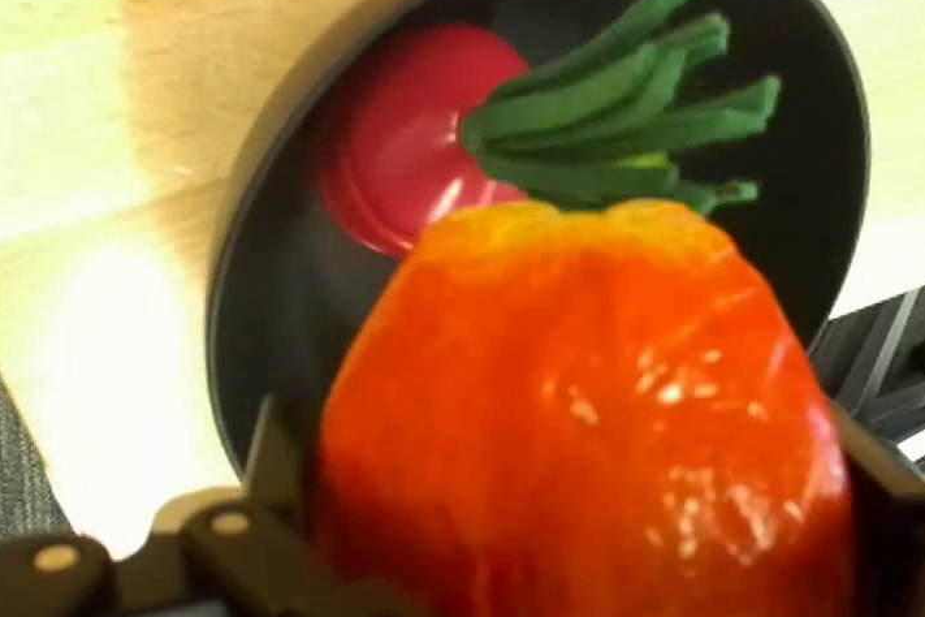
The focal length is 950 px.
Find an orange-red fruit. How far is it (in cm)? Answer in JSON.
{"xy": [580, 469], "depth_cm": 11.6}
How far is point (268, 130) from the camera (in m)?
0.203
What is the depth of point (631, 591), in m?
0.114
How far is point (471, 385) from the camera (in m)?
0.123
